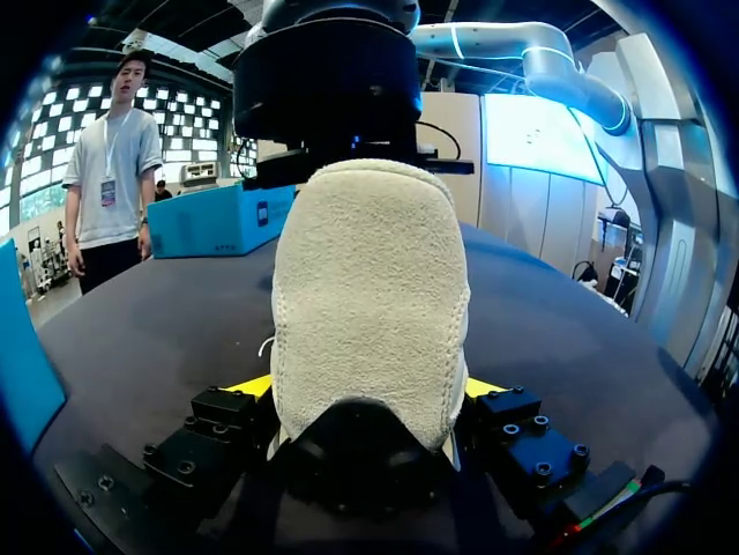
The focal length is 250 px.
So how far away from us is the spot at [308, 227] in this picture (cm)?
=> 7.6
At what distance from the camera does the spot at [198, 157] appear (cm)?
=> 432.4
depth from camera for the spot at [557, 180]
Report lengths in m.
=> 1.748
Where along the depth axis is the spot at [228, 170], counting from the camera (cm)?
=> 473.0
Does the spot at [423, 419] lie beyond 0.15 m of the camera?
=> no
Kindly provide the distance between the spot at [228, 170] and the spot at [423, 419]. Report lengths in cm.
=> 637.2
